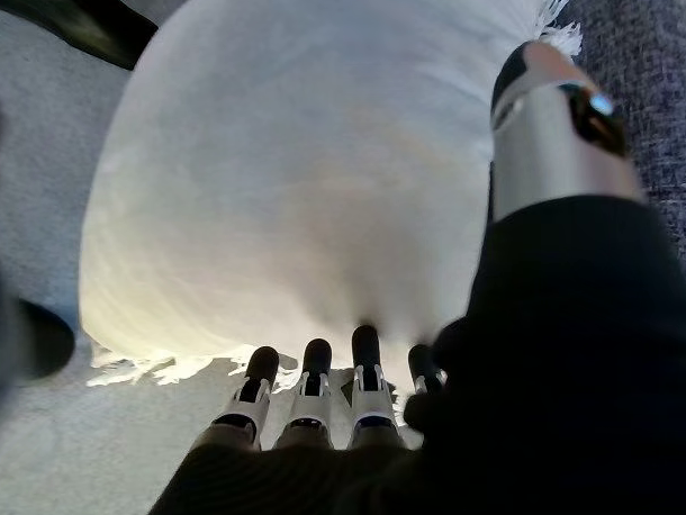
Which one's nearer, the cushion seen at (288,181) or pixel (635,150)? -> The cushion seen at (288,181).
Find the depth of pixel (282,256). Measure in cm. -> Around 16.6 cm.
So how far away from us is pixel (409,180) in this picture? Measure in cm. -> Around 13.9 cm.
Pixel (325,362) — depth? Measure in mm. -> Around 141 mm.
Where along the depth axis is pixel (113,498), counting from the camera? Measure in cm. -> Around 29.4 cm.
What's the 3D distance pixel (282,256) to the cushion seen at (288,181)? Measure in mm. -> Around 36 mm.
